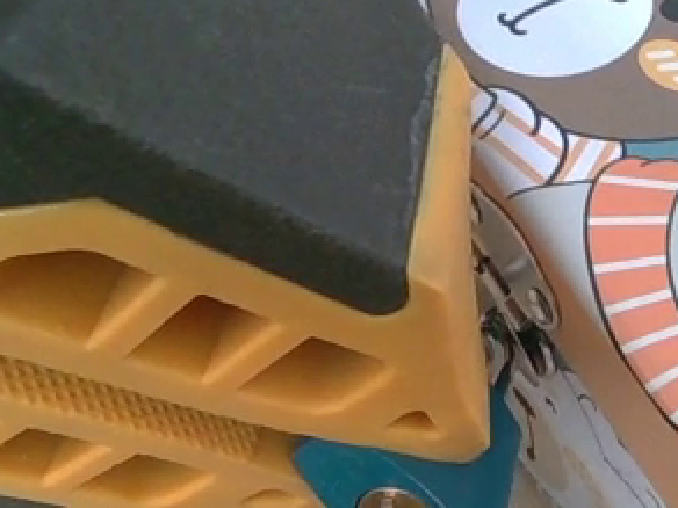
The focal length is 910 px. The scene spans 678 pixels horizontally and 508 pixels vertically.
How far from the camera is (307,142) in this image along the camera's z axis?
0.064m

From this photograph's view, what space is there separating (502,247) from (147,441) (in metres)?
0.051

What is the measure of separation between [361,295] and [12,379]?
1.11 inches

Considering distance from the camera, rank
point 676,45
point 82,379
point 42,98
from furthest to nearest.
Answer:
point 676,45 > point 82,379 > point 42,98

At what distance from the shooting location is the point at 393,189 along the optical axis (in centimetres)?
7.1

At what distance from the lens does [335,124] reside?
69 millimetres

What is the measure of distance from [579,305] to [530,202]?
13mm

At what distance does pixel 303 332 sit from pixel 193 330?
1.0cm

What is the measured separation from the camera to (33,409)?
7.3 cm

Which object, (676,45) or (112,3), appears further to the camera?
(676,45)

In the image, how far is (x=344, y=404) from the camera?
3.09 inches

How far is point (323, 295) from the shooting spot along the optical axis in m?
0.064

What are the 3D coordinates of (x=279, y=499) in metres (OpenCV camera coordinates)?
(-0.006, 0.027, 0.098)

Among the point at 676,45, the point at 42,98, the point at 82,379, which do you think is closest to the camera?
the point at 42,98

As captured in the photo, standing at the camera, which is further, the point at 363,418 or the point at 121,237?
the point at 363,418

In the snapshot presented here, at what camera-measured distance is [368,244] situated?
6.5 centimetres

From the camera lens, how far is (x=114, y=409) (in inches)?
3.04

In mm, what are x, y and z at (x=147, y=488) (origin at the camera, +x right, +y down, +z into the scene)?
(-20, 24, 94)

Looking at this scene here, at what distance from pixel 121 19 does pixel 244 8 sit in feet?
0.048

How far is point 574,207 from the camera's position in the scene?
0.103m

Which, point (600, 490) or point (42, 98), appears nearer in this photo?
point (42, 98)

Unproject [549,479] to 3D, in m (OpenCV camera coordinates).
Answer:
(0.035, 0.037, 0.147)

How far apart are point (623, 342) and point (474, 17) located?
0.156ft
